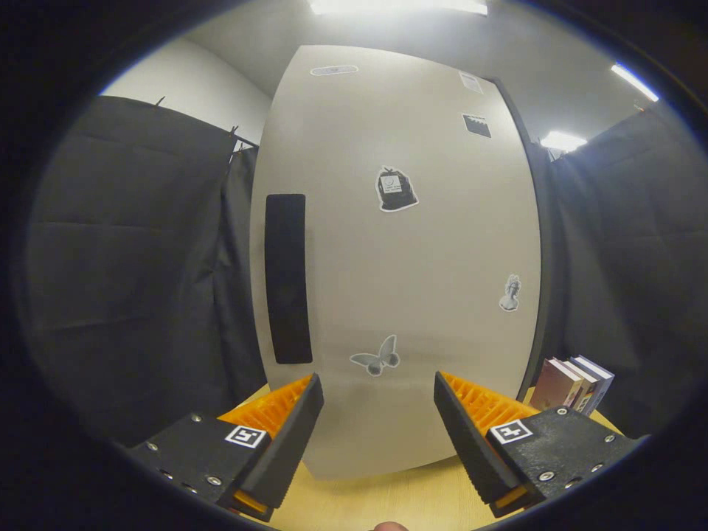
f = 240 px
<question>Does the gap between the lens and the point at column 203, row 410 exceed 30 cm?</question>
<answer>yep</answer>
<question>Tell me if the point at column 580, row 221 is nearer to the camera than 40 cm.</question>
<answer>nope</answer>
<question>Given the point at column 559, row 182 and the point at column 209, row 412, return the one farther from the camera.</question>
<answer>the point at column 559, row 182</answer>
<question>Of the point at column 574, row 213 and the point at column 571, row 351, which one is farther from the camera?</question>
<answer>the point at column 574, row 213</answer>
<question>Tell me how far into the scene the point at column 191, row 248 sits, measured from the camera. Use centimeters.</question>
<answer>~87.4 cm</answer>
